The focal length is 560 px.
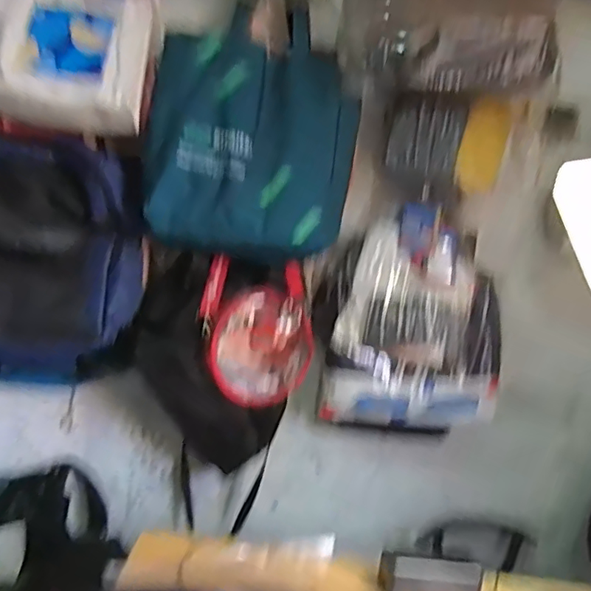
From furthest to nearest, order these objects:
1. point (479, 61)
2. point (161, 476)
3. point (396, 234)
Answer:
point (161, 476) → point (396, 234) → point (479, 61)

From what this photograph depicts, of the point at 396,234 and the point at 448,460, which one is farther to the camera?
the point at 448,460

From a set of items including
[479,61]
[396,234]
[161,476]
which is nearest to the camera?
[479,61]

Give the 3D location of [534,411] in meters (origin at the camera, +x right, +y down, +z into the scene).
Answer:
(0.573, 0.278, 1.358)

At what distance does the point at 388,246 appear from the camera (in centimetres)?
118.2

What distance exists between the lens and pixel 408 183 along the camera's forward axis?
46.23 inches

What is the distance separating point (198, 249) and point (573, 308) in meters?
0.851

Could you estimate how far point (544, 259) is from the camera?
1263 millimetres

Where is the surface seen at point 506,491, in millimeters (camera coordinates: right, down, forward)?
(517, 481, 1386)

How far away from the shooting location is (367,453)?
136.4cm

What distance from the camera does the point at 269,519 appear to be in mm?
1359

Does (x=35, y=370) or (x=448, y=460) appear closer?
(x=35, y=370)

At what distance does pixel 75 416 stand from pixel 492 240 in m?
1.040

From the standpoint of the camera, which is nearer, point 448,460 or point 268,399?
point 268,399

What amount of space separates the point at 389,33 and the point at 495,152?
12.49 inches

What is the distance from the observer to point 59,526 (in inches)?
50.17

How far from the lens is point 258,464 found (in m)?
1.272

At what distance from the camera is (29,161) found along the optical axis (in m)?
1.031

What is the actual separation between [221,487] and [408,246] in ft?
2.305

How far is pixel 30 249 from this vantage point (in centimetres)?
105.1

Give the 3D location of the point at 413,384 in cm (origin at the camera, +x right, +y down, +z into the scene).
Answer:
(25.0, 18.9, 119.5)

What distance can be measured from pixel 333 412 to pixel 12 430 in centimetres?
76.1

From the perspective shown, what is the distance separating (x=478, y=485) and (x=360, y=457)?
301 mm
